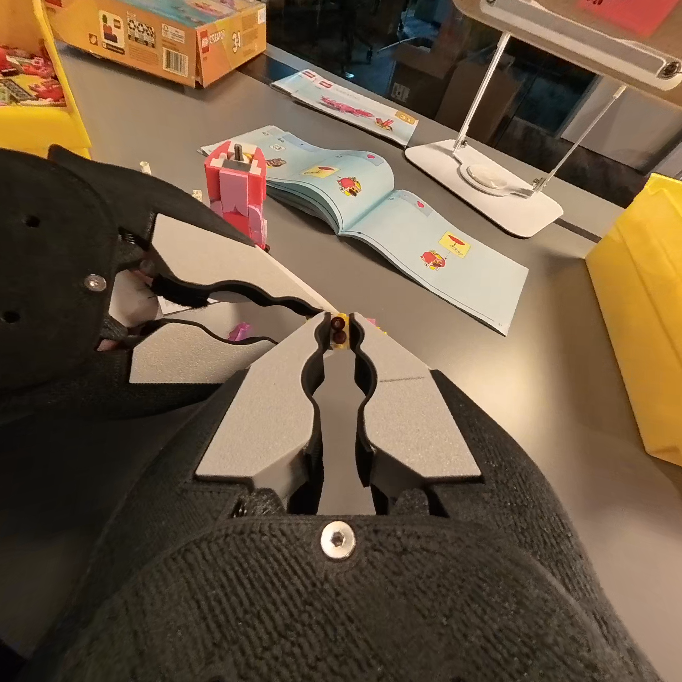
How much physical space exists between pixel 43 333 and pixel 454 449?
4.98 inches

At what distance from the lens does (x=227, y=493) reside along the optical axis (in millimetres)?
61

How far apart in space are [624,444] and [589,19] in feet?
1.359

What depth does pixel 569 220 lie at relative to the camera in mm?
435

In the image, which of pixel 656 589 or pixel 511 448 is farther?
pixel 656 589

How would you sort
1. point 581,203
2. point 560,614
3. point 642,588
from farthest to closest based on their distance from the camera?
1. point 581,203
2. point 642,588
3. point 560,614

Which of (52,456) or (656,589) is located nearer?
(52,456)

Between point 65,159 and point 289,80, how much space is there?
53.9 cm

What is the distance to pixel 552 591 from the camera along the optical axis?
0.146 feet

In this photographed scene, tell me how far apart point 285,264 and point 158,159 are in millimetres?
192

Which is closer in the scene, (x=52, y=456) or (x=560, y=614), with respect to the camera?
(x=560, y=614)

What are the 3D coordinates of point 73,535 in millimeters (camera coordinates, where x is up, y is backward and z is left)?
(-92, -136, 127)

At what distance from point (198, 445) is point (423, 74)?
319.9 centimetres

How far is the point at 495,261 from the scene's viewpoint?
33.2 cm

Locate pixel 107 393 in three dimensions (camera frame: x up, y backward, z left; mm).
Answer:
(-19, -103, 84)

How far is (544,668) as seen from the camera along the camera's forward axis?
0.037 m

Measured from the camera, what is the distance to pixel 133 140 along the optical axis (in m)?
0.312

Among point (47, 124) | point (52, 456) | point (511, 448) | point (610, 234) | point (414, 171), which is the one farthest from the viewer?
point (414, 171)

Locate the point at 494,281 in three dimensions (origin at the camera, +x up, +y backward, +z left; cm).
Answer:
(6.4, -31.2, -16.8)

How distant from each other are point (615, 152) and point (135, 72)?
4295 millimetres

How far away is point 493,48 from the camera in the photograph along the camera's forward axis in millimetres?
2650

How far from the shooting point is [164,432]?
6.59 inches

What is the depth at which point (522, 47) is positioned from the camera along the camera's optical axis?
286.5cm
